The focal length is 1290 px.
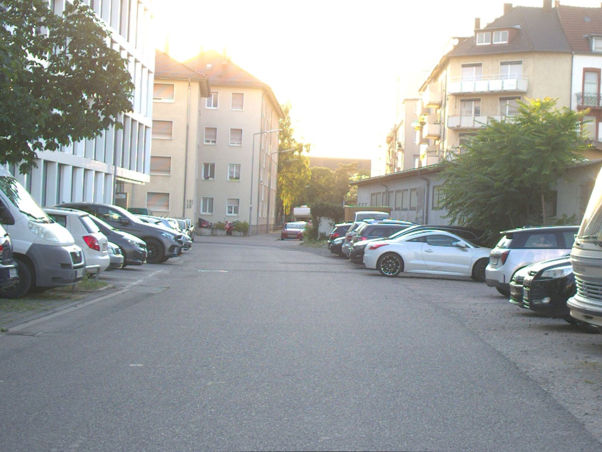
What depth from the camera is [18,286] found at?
19.5 meters

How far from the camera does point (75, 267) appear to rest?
70.3ft

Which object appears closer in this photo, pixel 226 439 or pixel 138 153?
pixel 226 439

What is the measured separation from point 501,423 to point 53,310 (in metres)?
10.8

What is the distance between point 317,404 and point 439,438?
1.69 metres

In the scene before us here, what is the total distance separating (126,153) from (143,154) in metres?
7.84

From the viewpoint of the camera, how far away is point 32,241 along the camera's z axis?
21.2 m

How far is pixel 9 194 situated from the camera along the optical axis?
69.3 feet

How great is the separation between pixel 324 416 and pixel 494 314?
40.1ft

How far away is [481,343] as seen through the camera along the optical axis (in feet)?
53.2

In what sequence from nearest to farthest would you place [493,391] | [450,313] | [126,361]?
[493,391]
[126,361]
[450,313]

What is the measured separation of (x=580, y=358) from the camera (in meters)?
15.1

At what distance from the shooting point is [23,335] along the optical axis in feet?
52.0

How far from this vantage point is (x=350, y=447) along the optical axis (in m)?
8.77

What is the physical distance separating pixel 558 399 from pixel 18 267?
33.5 ft

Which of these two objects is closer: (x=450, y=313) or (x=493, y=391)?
(x=493, y=391)

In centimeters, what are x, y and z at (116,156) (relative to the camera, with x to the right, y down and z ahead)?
(-926, -343, 6469)

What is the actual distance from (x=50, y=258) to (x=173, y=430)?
12342mm

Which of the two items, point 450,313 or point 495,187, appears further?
point 495,187

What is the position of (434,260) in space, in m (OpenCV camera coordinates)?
(3.65, 0.93, 35.19)

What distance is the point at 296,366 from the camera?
1333 centimetres

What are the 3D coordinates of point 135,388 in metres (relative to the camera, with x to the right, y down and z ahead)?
(-1.45, 1.42, 11.36)

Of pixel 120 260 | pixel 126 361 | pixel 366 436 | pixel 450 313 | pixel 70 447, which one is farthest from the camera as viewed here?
pixel 120 260
